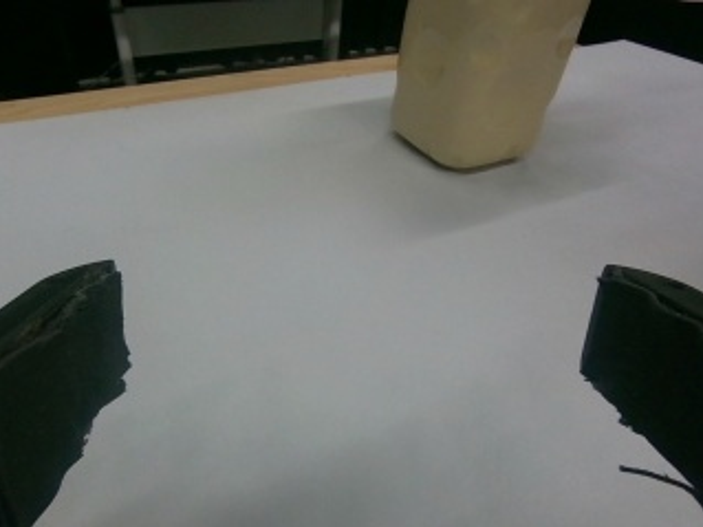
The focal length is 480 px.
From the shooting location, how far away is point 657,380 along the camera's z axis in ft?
0.257

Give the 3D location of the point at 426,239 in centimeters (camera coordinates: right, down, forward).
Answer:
(3.9, -1.3, 25.9)

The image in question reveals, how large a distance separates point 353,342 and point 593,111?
350 millimetres

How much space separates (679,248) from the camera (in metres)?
0.280

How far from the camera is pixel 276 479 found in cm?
15.1

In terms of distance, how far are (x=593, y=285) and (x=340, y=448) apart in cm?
15.8

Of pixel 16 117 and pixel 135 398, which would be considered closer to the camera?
pixel 135 398

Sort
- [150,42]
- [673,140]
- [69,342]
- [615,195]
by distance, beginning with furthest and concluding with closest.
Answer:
[150,42], [673,140], [615,195], [69,342]

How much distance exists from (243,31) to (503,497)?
1.791m

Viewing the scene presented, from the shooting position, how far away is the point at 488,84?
27.5 centimetres

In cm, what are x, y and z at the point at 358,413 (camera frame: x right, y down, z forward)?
(0.2, 5.4, 17.4)

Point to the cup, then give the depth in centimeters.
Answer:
(481, 76), 27.2 centimeters

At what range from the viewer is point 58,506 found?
0.136 meters

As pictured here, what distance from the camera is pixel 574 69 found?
0.514 meters

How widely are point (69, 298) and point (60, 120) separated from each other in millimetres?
318

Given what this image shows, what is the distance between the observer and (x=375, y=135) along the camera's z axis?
0.350 meters

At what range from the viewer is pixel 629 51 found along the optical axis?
0.585 metres

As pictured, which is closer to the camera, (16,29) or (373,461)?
(373,461)
